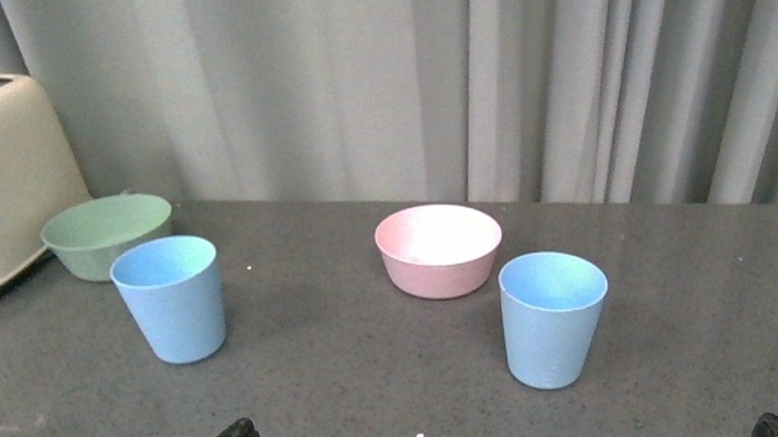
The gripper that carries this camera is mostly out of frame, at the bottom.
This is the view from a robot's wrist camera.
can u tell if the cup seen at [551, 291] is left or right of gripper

right

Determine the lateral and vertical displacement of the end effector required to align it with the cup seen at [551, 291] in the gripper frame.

right by 0.067 m / down by 0.157 m

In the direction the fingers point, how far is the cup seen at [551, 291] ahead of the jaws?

0.329 m

